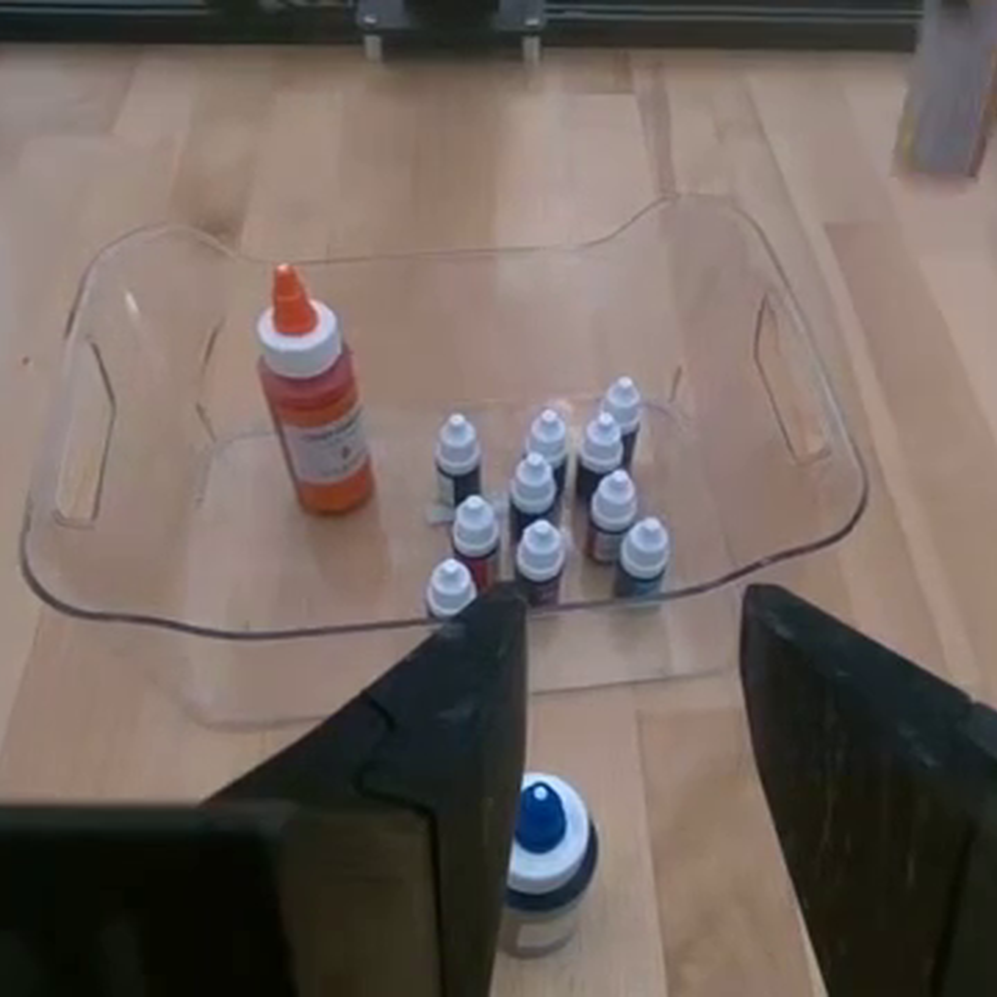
Query: If the robot picked up the larger red bottle seen at (314, 402), which horizontal direction would it need to carry it to reach the blue-capped bottle seen at (541, 865)?
Result: Right
Query: Is the larger red bottle seen at (314, 402) skinnier than 20 mm? Answer yes or no.
Result: No
Query: Assuming the blue-capped bottle seen at (541, 865) stays put, should the larger red bottle seen at (314, 402) be carried down or up in the picture to reach it?
Result: Down
